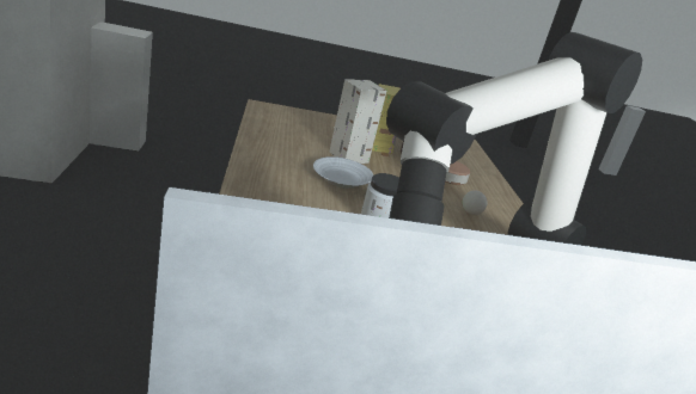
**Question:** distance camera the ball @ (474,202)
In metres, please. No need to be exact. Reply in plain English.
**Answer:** About 1.2m from the camera.

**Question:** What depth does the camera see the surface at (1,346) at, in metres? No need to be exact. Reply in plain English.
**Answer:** I'd say 1.4m.

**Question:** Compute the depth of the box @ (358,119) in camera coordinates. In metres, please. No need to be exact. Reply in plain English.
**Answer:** Around 1.3m.

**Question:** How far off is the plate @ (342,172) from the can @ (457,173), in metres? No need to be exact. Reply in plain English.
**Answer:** About 0.3m, straight-line.

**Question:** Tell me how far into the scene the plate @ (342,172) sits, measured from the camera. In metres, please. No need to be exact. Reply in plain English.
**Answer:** Depth: 1.3m.

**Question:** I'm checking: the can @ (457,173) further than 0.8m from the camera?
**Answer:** yes

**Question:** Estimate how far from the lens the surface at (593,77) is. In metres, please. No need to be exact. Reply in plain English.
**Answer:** I'd estimate 0.7m.

